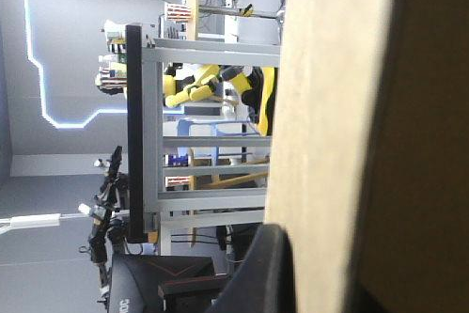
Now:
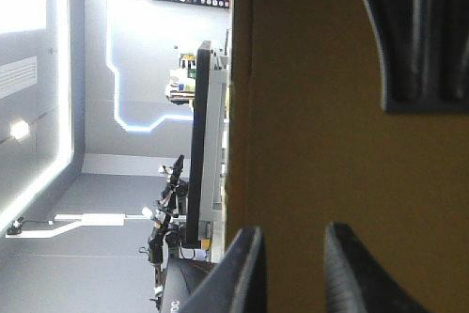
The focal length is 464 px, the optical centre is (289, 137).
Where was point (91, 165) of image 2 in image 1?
[20, 168]
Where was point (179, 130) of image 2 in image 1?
[114, 123]
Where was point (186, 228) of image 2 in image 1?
[130, 222]
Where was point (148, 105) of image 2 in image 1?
[80, 100]
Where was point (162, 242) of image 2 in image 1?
[104, 240]
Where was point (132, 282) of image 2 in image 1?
[76, 287]
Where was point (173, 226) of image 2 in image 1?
[115, 222]
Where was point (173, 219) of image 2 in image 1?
[114, 214]
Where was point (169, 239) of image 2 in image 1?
[112, 235]
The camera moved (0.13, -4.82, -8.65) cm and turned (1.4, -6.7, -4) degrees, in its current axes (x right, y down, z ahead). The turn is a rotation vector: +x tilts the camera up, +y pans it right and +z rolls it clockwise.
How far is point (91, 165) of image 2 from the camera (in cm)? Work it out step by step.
Same point in image 1: (20, 168)
Lens distortion: small
Corrected for the turn = (20, 168) rotated by (-1.4, 6.7, 4) degrees = (86, 161)
Parallax in x = 86 - 91 = -5 px, too small to triangulate
Depth ≈ 524.6 cm
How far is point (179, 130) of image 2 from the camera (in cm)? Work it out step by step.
Same point in image 1: (114, 123)
Lens distortion: small
Corrected for the turn = (114, 123) rotated by (-1.4, 6.7, 4) degrees = (175, 125)
Parallax in y = 125 - 130 = -5 px, too small to triangulate
Depth ≈ 527.1 cm
